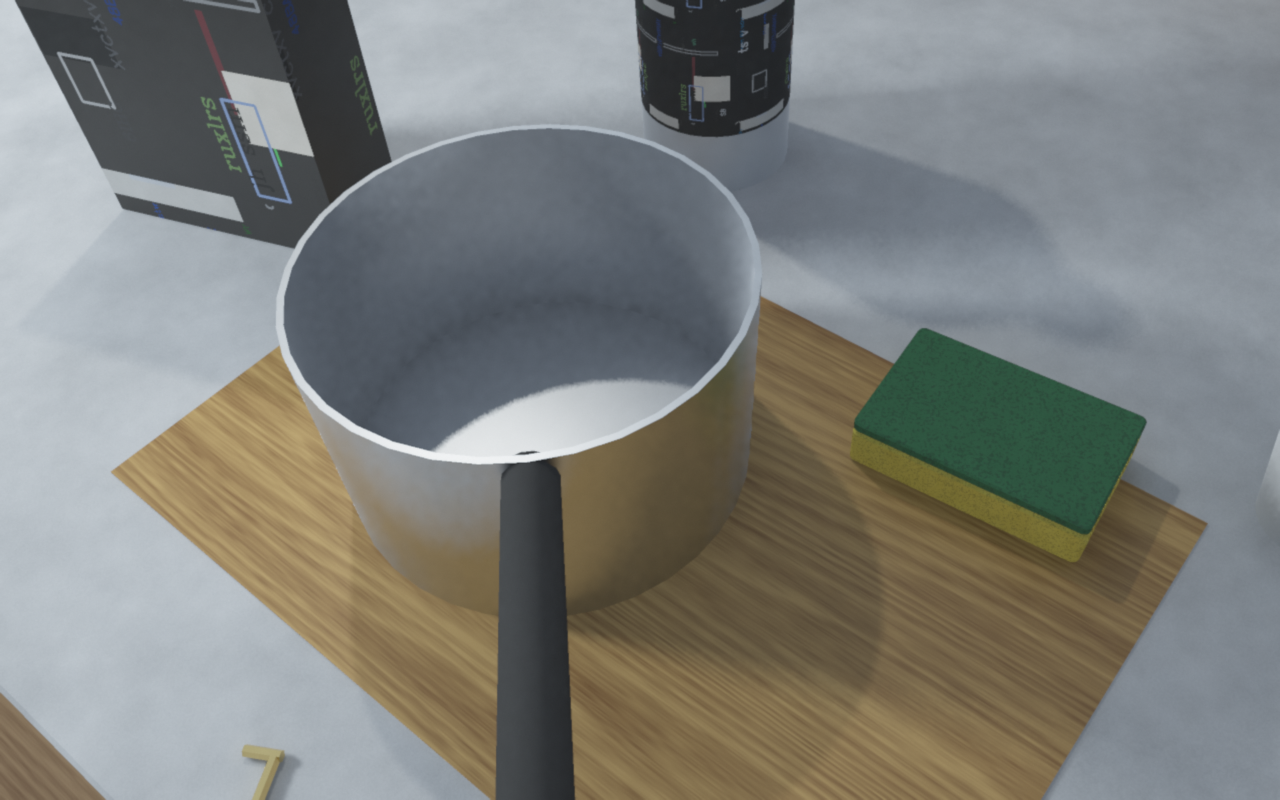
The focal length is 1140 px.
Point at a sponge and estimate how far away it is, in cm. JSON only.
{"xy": [997, 441], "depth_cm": 50.8}
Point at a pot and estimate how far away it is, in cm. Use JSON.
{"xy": [539, 352], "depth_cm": 59.3}
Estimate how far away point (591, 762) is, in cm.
45.2
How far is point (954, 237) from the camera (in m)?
0.64
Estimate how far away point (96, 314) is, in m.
0.64
